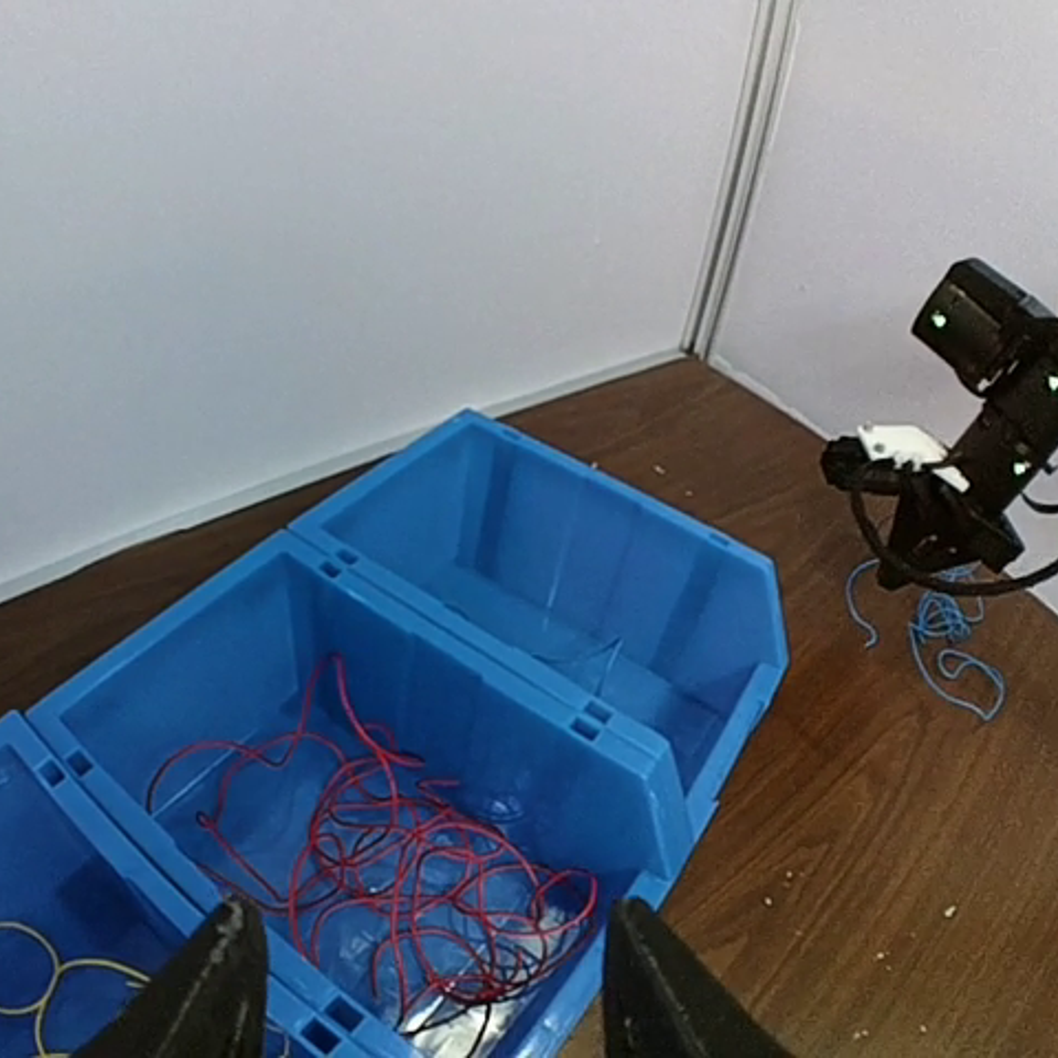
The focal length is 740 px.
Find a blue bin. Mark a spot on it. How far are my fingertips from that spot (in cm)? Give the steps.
Where the fingertips would meet: pixel (434, 936), depth ≈ 9.3 cm
Blue bin: pixel (620, 605), depth ≈ 43.4 cm
Ahead = object depth − fingertip depth = 43.4 − 9.3 = 34.1 cm
Right of the fingertips ≈ 11.5 cm
Down from the fingertips ≈ -2.1 cm
Straight-line distance = √(ahead² + right² + down²) = √(34.1² + 11.5² + (-2.1)²) = 36.0 cm
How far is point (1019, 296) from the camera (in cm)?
33.8
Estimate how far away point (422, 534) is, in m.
0.450
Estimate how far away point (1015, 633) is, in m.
0.489
